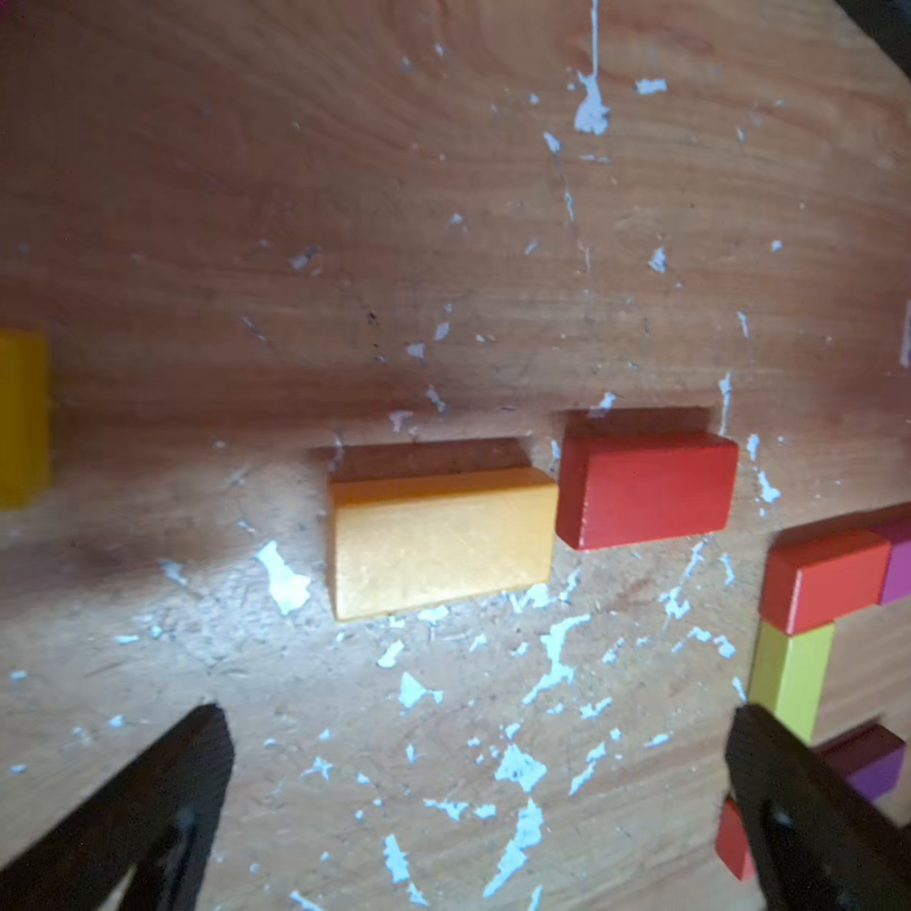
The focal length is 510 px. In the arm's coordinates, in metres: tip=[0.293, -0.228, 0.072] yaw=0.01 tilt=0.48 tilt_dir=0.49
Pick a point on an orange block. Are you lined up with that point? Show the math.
Orange block: at (442, 539)
Where the gripper would land: (412, 618)
Offset right in the picture ~ 0.008 m
Offset up in the picture ~ 0.019 m
Picture right, in the arm's axes = (cos(yaw), sin(yaw)) = (cos(0.01), sin(0.01)) = (1.000, 0.010)
Picture up, in the arm's axes = (-sin(yaw), cos(yaw)) = (-0.010, 1.000)
Move = offset right * picture right + offset up * picture up = 0.008 * (1.000, 0.010) + 0.019 * (-0.010, 1.000) = (0.008, 0.019) m
Goal = tip + move = (0.293, -0.228) + (0.008, 0.019) = (0.301, -0.209) m
Length of the move = sqrt(0.008**2 + 0.019**2) = 0.021 m
Lined up (within 0.02 m)? 0.021 >= 0.02, so no
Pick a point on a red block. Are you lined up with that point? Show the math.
Red block: at (647, 490)
Where the gripper would land: (412, 618)
Offset right in the picture ~ 0.075 m
Offset up in the picture ~ 0.020 m
Picture right, in the arm's axes = (cos(yaw), sin(yaw)) = (cos(0.01), sin(0.01)) = (1.000, 0.010)
Picture up, in the arm's axes = (-sin(yaw), cos(yaw)) = (-0.010, 1.000)
Move = offset right * picture right + offset up * picture up = 0.075 * (1.000, 0.010) + 0.020 * (-0.010, 1.000) = (0.075, 0.021) m
Goal = tip + move = (0.293, -0.228) + (0.075, 0.021) = (0.368, -0.207) m
Length of the move = sqrt(0.075**2 + 0.021**2) = 0.078 m
Lined up (within 0.02 m)? 0.078 >= 0.02, so no
